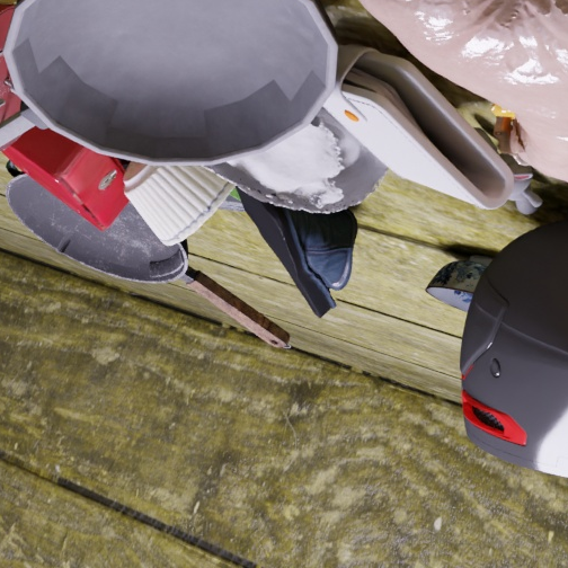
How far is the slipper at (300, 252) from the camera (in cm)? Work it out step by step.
Edge pixels: (238, 188), (324, 314)
Actual size parallel to the image plane ~ 14.7 cm
Size in the image = sqrt((324 - 238)**2 + (314 - 188)**2) = 153 px
Focal length ~ 1030 px
Distance from the camera = focal length * actual size / size in the image = 1030 * 14.7 / 153 = 99.0 cm
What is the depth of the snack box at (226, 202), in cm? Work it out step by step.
Edge pixels: (125, 176), (239, 199)
Actual size parallel to the image plane ~ 11.7 cm
Size in the image = sqrt((239 - 125)**2 + (199 - 176)**2) = 116 px
Distance from the camera = focal length * actual size / size in the image = 1030 * 11.7 / 116 = 103.9 cm
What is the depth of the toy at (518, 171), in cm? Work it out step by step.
Edge pixels: (481, 117), (530, 215)
Actual size parallel to the image plane ~ 7.2 cm
Size in the image = sqrt((530 - 481)**2 + (215 - 117)**2) = 110 px
Distance from the camera = focal length * actual size / size in the image = 1030 * 7.2 / 110 = 67.4 cm
